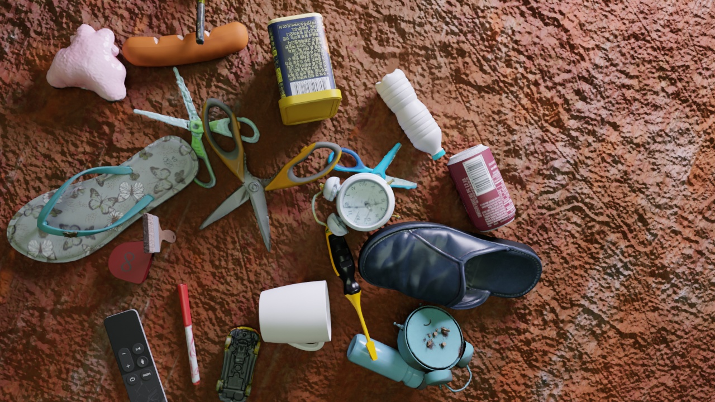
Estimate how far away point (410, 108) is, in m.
0.699
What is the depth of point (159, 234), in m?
0.635
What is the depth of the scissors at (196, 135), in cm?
70.7
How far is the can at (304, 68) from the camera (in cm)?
65.9
